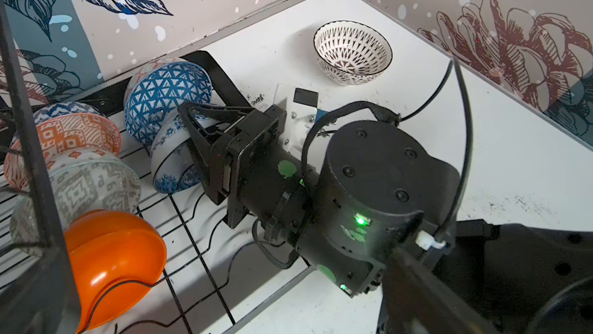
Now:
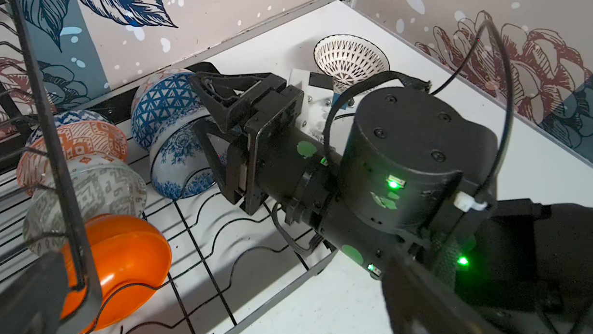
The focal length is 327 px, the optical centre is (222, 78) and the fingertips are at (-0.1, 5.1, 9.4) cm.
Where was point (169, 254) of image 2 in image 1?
[163, 251]
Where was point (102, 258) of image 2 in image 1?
[94, 256]
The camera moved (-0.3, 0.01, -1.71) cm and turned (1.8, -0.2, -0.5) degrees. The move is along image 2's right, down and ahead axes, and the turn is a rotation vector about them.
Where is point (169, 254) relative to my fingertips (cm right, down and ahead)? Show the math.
Same point in image 1: (163, 251)
Lens distortion: small
Without the rotation = (163, 251) rotated by (-1.8, 0.2, 0.5) degrees = (162, 264)
Disparity in y = 264 - 254 = 10 px
Pixels from centre = 264 - 78 = 186 px
Depth = (focal length · move down - pixels from centre · move ahead) / disparity = (327 · 0.01 - 186 · (-1.71)) / 10 = (3.27 - (-318.06)) / 10 = 321.33 / 10 = 32.1 cm
Right of the camera ≈ -5.2 cm
Down from the camera ≈ 16.2 cm
Offset = (right, down, depth) - fingertips = (-5.2, 16.2, 32.1) - (-0.1, 5.1, 9.4) = (-5.1, 11.1, 22.7) cm
Between the fingers? no
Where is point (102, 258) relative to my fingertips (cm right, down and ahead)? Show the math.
Same point in image 1: (94, 256)
Lens distortion: small
Without the rotation = (94, 256) rotated by (-1.8, 0.2, 0.5) degrees = (91, 268)
Disparity in x = 91 - 102 = -11 px
Pixels from centre = 91 - 222 = -131 px
Depth = (focal length · move right - pixels from centre · move ahead) / disparity = (327 · (-0.3) - (-131) · (-1.71)) / (-11) = (-98.1 - 224.01) / (-11) = -322.11 / (-11) = 29.3 cm
Right of the camera ≈ -10.7 cm
Down from the camera ≈ 15.1 cm
Offset = (right, down, depth) - fingertips = (-10.7, 15.1, 29.3) - (-0.1, 5.1, 9.4) = (-10.6, 10.0, 19.9) cm
Between the fingers? no
